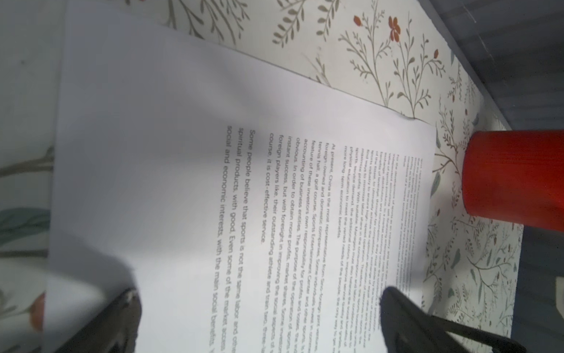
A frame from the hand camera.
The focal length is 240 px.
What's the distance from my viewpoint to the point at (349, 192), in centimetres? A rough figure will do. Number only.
18
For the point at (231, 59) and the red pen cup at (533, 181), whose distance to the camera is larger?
red pen cup at (533, 181)
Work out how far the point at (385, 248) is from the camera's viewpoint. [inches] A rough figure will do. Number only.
9
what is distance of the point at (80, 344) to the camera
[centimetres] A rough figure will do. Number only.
6
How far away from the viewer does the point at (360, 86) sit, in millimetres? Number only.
176
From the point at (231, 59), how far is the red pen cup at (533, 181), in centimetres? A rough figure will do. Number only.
33
